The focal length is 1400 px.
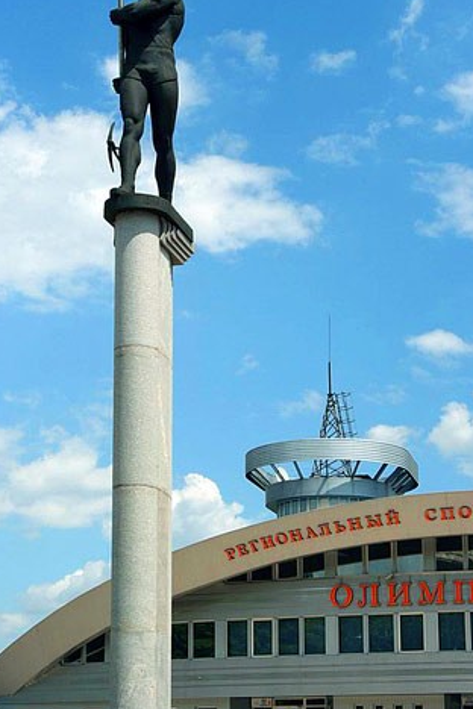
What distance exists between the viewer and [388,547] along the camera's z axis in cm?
4722

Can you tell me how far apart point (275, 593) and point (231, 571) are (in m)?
2.04

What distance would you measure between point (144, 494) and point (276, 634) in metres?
26.7

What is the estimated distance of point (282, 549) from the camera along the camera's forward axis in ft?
153

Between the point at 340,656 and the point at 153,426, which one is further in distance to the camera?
the point at 340,656

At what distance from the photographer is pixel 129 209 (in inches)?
924

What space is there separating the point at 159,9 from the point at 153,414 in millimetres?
7128

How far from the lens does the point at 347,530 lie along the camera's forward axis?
45938mm

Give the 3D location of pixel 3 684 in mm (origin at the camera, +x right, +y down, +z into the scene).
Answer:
(-8276, 11724, 50270)

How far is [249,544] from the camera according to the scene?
46.8 metres

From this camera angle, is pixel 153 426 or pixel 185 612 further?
pixel 185 612

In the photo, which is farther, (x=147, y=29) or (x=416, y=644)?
(x=416, y=644)

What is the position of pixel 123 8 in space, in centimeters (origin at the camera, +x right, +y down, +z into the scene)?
(-196, -602, 2434)

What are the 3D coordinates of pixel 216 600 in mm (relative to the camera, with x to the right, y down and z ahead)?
(-703, 8464, 48461)

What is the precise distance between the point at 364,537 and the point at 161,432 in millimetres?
24011

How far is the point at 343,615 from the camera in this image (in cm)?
4731

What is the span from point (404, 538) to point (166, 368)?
23743mm

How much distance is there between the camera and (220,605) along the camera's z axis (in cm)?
4837

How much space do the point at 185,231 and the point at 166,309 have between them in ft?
5.38

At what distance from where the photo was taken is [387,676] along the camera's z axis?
46366 mm

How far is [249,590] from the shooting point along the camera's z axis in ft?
158
